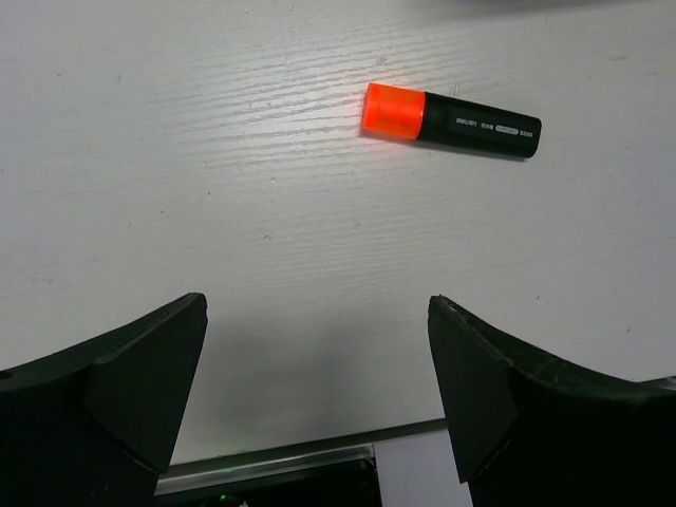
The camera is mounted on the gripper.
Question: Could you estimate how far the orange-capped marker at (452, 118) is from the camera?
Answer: approx. 23.2 cm

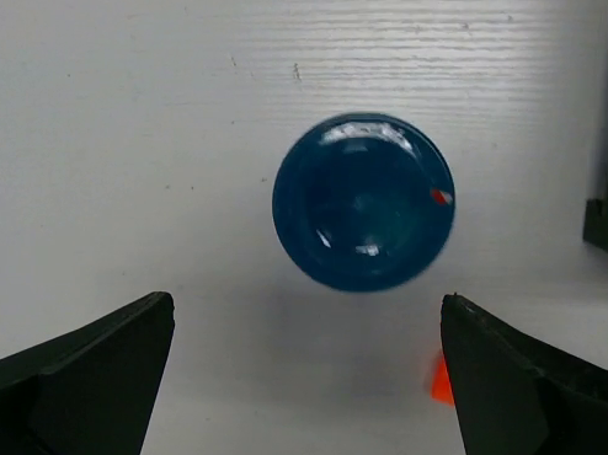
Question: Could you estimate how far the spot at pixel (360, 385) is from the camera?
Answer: approx. 25.4 cm

